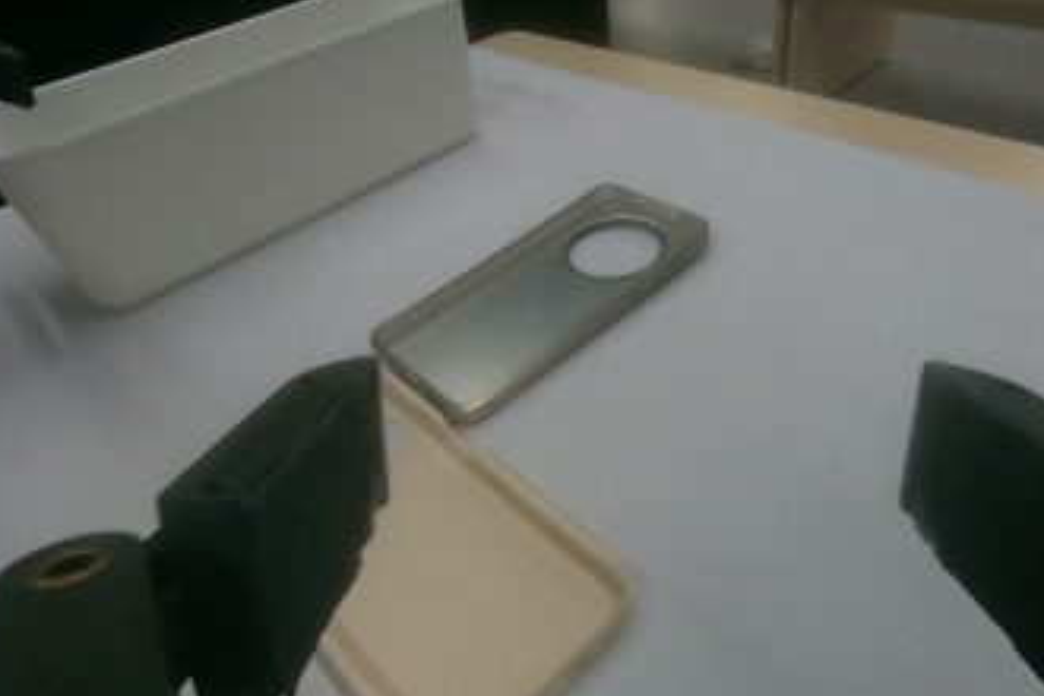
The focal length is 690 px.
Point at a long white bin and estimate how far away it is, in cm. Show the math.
Location: (219, 124)
Edges: (24, 215), (468, 67)
Apparent size = √((468 - 24)² + (215 - 67)²) = 468 px
Real size ≈ 25.7 cm
Depth = focal length · real size / apparent size = 690 · 25.7 / 468 = 37.9 cm
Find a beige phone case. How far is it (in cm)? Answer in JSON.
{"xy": [463, 596], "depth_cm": 22.6}
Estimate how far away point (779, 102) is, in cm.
52.6
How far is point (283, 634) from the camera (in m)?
0.068
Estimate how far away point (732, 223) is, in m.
0.372
